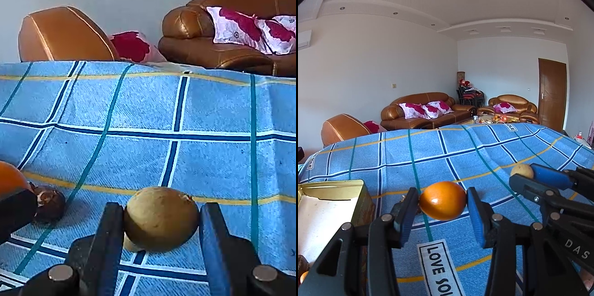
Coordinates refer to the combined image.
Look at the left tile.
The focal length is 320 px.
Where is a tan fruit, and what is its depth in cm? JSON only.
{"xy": [162, 218], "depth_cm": 11.2}
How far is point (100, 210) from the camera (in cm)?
25.4
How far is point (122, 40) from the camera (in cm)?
199.2
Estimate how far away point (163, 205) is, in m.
0.114
